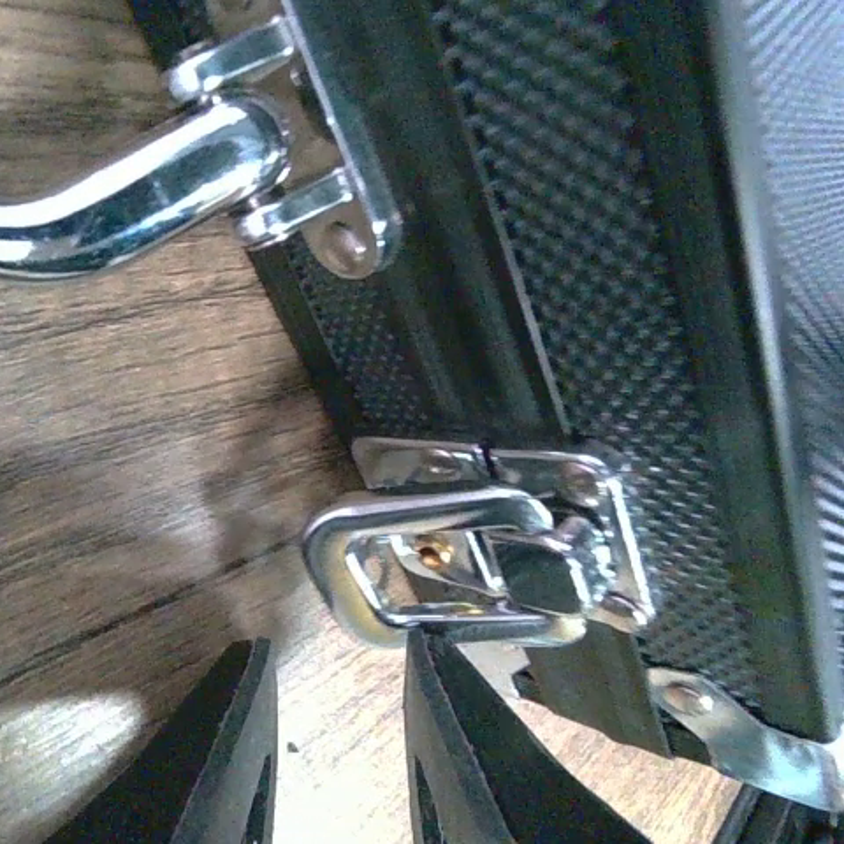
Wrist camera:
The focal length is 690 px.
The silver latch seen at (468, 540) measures 27mm across.
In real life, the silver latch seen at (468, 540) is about 41mm long.
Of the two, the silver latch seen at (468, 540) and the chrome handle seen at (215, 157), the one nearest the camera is the chrome handle.
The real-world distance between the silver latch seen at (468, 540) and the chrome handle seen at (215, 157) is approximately 56mm.
